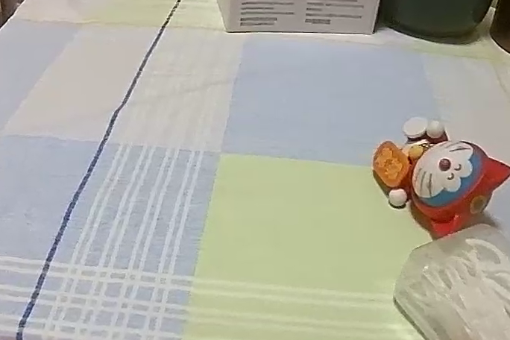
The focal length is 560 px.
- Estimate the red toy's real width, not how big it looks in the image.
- 0.043 meters
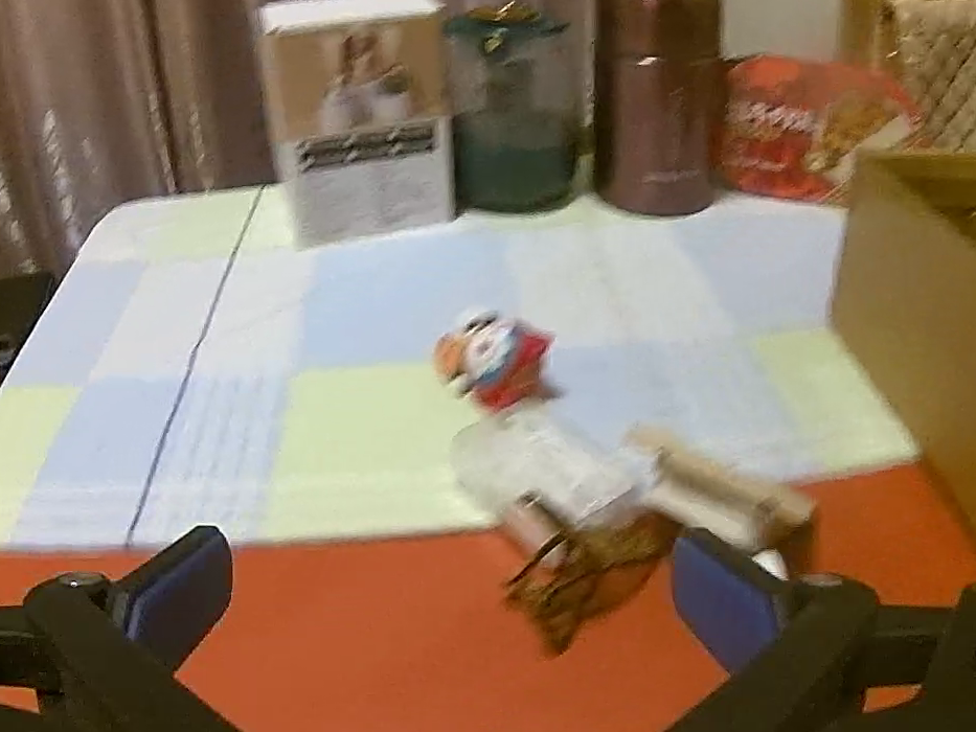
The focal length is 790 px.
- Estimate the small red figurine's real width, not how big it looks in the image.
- 0.050 meters
